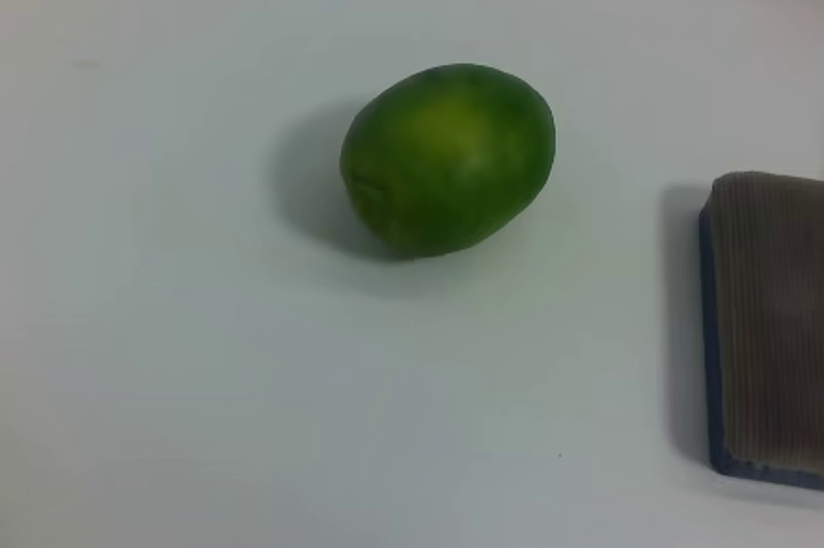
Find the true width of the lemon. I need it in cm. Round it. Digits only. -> 6
